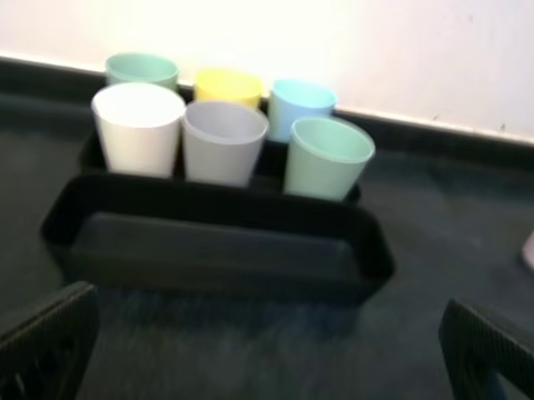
Which way should a wrist camera swing, right or left, to re-center its view from the stored white cup near <139, 109> to the yellow cup near <228, 85>?
Answer: right
Where should a text box go to avoid covering the stored white cup near <139, 109>, right or left?
Answer: right
